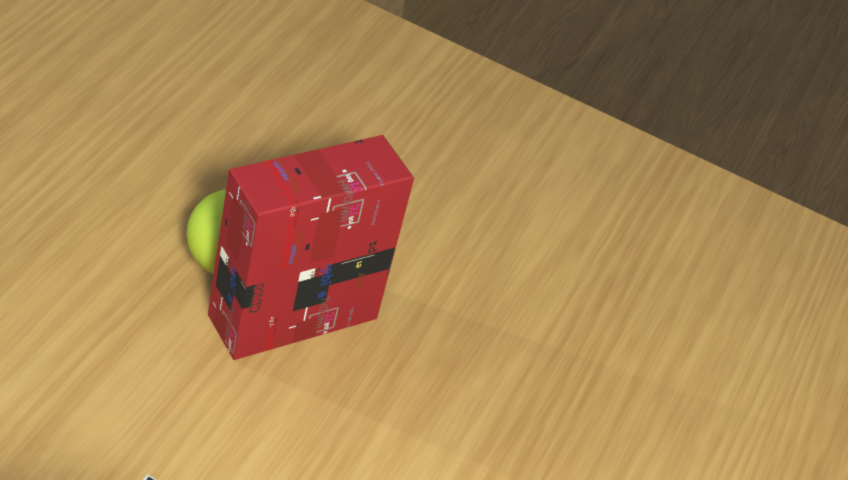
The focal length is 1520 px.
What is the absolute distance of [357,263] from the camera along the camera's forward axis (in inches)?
25.52

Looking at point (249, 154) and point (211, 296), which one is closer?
point (211, 296)

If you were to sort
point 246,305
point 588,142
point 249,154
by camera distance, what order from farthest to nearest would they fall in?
point 588,142 > point 249,154 > point 246,305

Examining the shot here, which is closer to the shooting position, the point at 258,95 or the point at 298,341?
the point at 298,341

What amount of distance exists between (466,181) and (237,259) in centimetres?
17.8

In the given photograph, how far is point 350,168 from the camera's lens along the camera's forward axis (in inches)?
24.42

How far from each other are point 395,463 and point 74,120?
244 mm

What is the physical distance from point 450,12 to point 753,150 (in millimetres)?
630

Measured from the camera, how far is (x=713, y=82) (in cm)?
242.9

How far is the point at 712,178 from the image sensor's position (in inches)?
31.71

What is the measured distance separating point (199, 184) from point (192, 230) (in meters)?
0.06

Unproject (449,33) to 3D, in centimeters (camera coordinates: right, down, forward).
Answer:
(3.3, -27.0, 198.2)

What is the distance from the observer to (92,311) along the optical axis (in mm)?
658

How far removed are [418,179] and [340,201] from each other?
0.15 metres

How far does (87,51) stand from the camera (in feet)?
2.55

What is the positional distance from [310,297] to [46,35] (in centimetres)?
23.5

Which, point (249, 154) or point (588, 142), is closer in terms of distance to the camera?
point (249, 154)

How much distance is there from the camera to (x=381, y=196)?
62.3 cm

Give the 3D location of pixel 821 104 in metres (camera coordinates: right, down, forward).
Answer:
(0.641, -0.219, 2.445)

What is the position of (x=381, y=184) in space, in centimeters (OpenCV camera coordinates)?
(-1.7, -2.3, 61.8)

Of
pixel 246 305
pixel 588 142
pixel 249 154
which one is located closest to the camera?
pixel 246 305

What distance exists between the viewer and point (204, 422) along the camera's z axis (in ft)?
2.06

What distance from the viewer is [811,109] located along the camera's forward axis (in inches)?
95.69
